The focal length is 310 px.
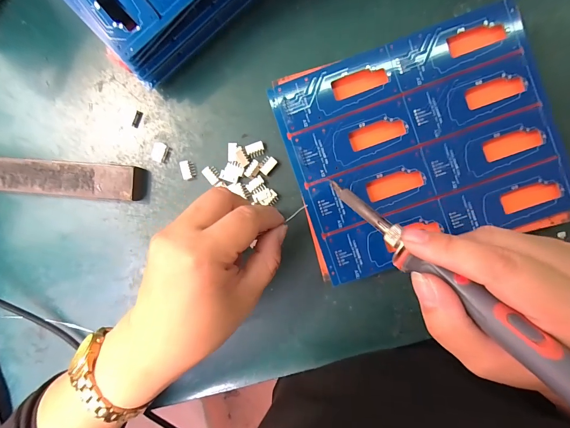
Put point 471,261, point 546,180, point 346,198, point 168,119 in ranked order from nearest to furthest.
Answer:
point 471,261, point 346,198, point 546,180, point 168,119

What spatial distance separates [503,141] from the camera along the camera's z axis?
22.9 cm

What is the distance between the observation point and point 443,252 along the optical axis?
14.8cm

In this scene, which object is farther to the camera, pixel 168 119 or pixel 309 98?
pixel 168 119

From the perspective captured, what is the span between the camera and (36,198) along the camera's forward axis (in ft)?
0.937

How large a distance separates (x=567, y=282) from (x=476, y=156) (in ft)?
0.399

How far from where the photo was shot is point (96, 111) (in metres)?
0.276

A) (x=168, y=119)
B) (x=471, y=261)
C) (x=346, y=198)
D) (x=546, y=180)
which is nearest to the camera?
(x=471, y=261)

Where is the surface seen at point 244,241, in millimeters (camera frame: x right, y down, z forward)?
(-23, 16, 180)

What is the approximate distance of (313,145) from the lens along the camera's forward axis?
23.7 cm

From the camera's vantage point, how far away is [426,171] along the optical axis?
0.232 m

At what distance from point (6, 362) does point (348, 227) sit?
347mm

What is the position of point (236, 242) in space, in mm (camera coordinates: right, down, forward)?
(-27, 16, 176)

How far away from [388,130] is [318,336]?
17.7 cm

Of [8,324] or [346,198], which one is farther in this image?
[8,324]

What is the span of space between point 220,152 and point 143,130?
7.3cm

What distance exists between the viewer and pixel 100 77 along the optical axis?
275 millimetres

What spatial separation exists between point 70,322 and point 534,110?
0.422 m

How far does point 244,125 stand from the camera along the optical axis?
0.265 metres

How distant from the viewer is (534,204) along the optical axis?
0.227 metres

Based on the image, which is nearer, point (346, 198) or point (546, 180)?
point (346, 198)

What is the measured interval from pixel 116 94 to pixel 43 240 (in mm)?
151

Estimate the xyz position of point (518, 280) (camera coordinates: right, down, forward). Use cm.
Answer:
(9.9, 2.8, 13.2)
